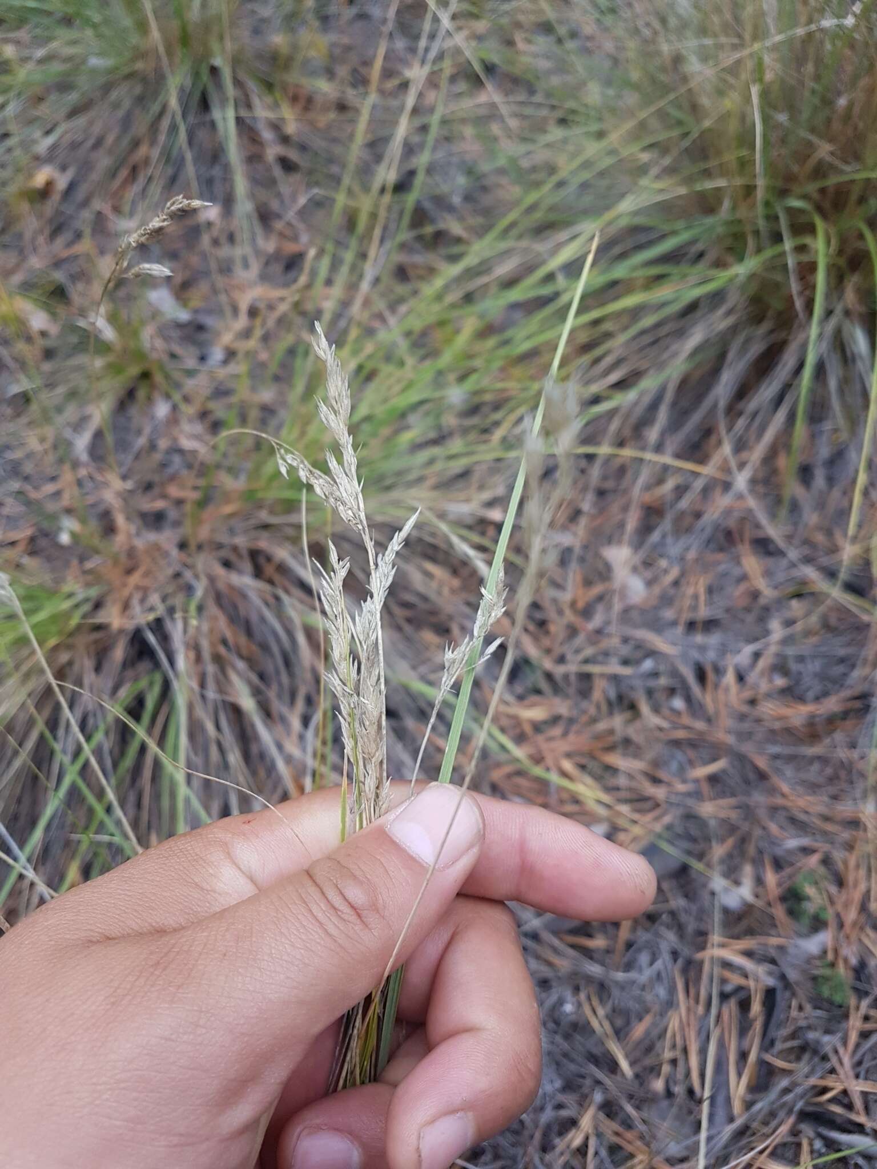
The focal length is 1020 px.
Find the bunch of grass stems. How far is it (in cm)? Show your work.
Pixel: (366, 665)
Edges: (366, 1080), (594, 245)
Size in the image = sqrt((594 - 366)**2 + (1080 - 245)**2) = 866 px
True size ~ 16.4 cm
Depth = focal length * true size / size in the image = 1020 * 16.4 / 866 = 19.3 cm
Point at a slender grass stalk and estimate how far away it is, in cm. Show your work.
Pixel: (504, 532)
Edges: (439, 780), (598, 233)
Size in the image = sqrt((598 - 439)**2 + (780 - 233)**2) = 570 px
True size ~ 11.3 cm
Depth = focal length * true size / size in the image = 1020 * 11.3 / 570 = 20.2 cm
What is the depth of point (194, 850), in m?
0.231
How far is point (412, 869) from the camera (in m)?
0.207
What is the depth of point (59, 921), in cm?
20.3
